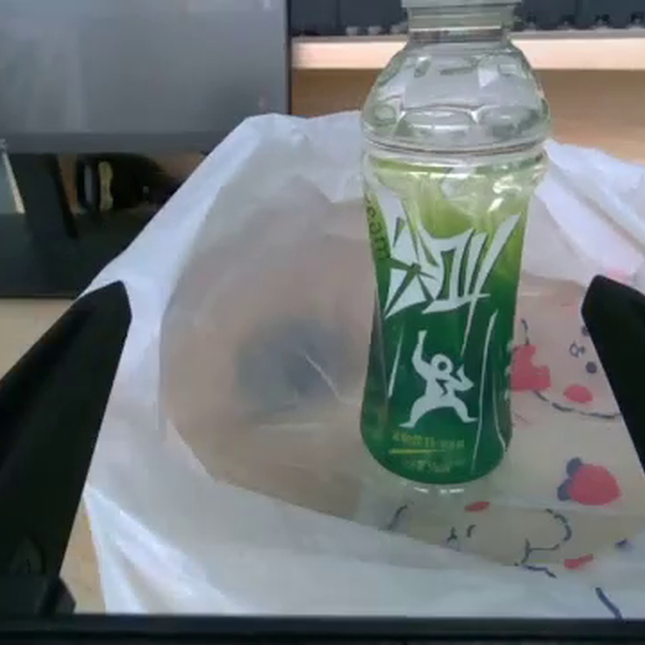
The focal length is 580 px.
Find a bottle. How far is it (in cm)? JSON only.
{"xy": [454, 115], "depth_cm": 16.3}
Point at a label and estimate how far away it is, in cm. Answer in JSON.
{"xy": [447, 215], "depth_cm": 17.9}
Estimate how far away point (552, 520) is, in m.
0.235
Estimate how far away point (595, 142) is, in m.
0.449
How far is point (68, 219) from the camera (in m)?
0.515
